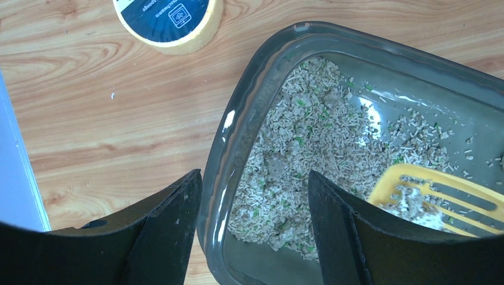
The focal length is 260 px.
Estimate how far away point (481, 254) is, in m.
0.041
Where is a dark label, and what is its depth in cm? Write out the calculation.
Pixel: (163, 20)
Edge pixels: (125, 21), (200, 21)
Apparent size = 200 - 125 = 75 px
Real size ~ 7.6 cm
Distance from the camera = focal length * real size / apparent size = 260 * 7.6 / 75 = 26.3 cm
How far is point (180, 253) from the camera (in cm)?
10.5
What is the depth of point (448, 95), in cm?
25.7
